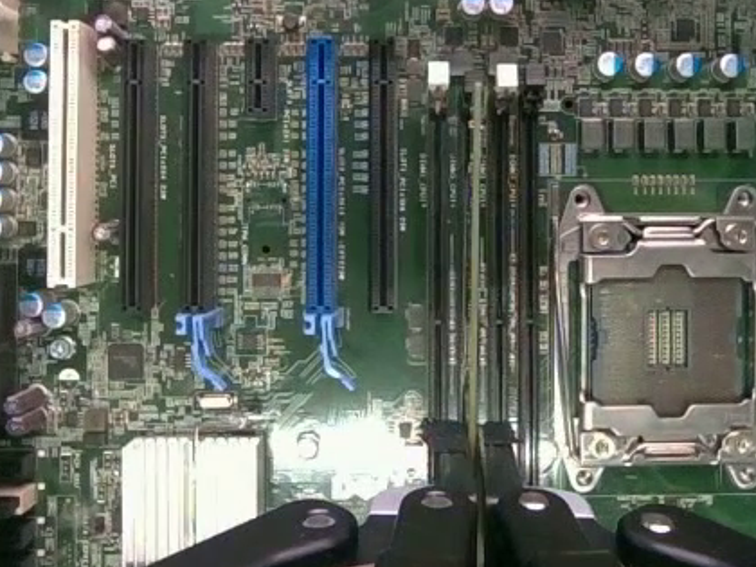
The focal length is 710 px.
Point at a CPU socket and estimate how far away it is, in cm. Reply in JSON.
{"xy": [670, 369], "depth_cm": 23.9}
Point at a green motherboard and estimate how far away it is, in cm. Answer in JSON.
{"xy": [458, 164], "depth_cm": 24.0}
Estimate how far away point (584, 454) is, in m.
0.236
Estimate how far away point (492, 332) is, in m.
0.239
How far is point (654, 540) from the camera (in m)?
0.089
